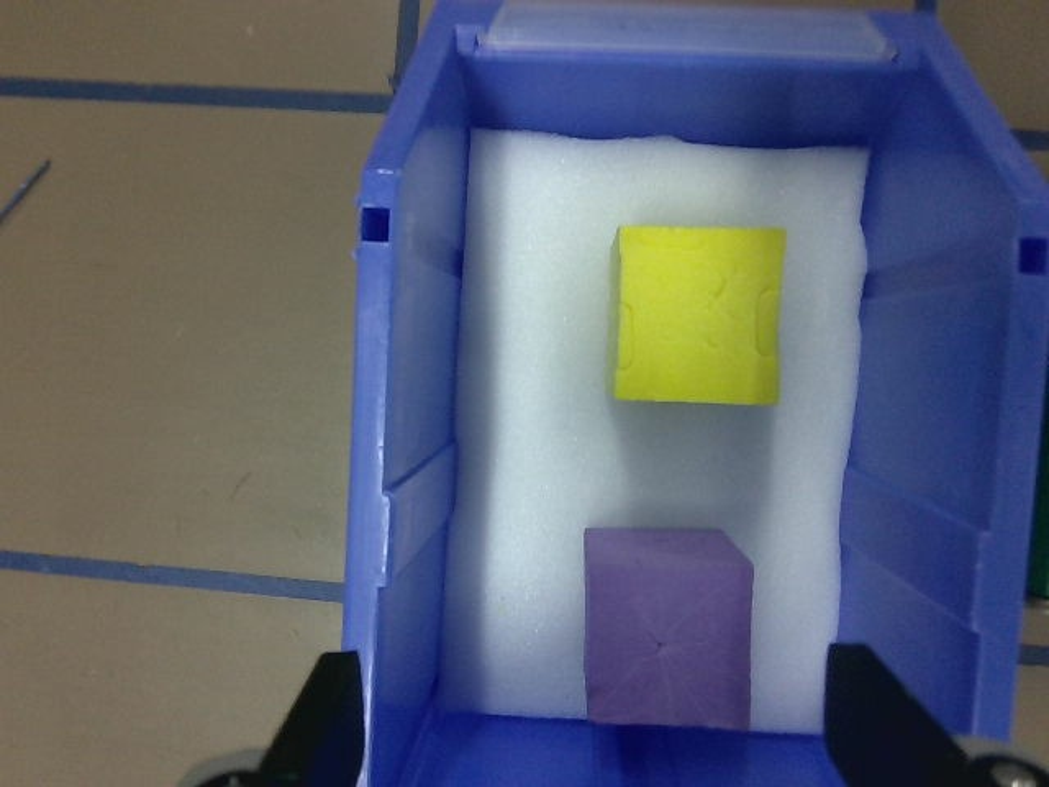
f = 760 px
Quick one: is the yellow block seen at (700, 315) under 140 millimeters wide?
=> yep
How far away from the viewer does the purple block seen at (669, 627) sit? Measure in mm.
=> Around 272 millimeters.
Measure the straight-line distance from the purple block seen at (669, 627) to the yellow block seen at (700, 315). Measure in mm.
=> About 112 millimeters, straight-line.
